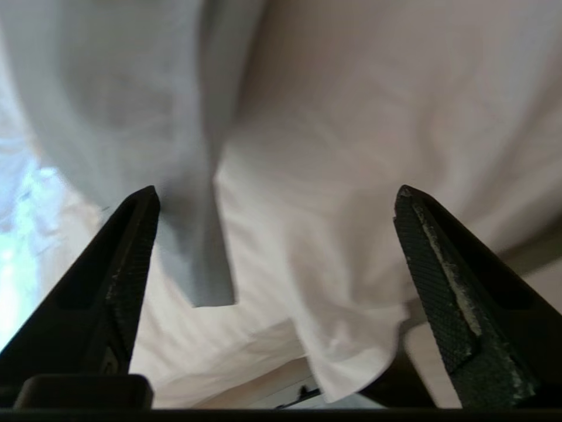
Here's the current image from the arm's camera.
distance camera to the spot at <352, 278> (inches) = 11.2
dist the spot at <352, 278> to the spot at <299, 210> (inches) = 2.7
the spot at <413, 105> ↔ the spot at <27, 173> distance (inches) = 42.7
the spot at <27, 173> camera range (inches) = 38.2
